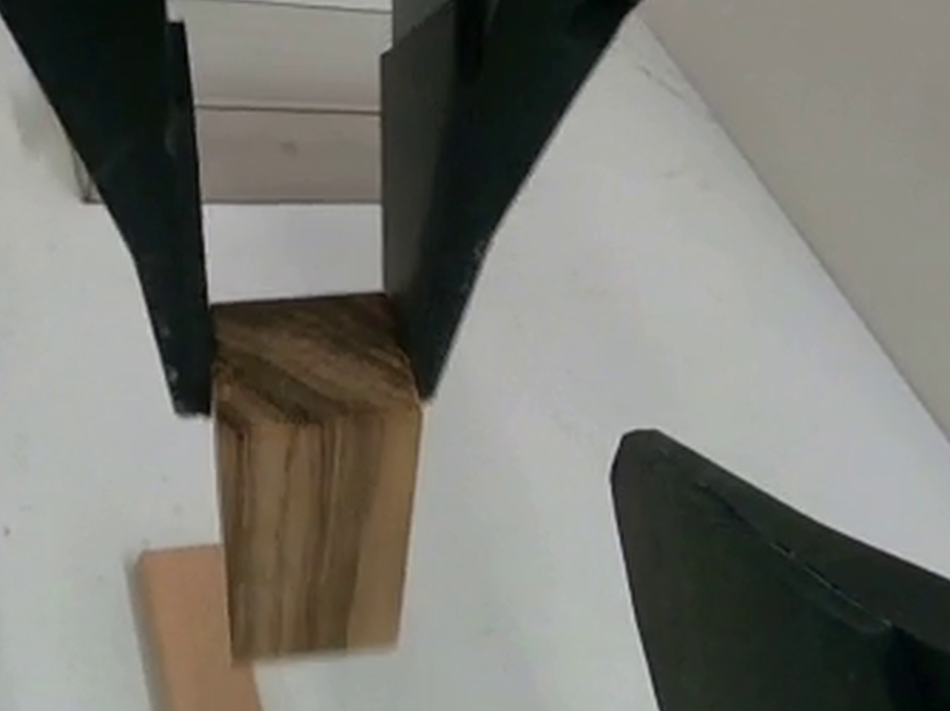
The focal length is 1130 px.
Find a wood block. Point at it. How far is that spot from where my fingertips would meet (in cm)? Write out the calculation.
Where the fingertips would meet: at (290, 464), depth ≈ 14.9 cm
Wood block: at (314, 396), depth ≈ 16.8 cm
Ahead = object depth − fingertip depth = 16.8 − 14.9 = 1.9 cm
Right of the fingertips ≈ 0.3 cm
Down from the fingertips ≈ -0.8 cm
Total distance = √(ahead² + right² + down²) = √(1.9² + 0.3² + (-0.8)²) = 2.1 cm
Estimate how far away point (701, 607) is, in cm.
11.6
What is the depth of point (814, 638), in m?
0.089
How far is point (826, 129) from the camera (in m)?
0.629
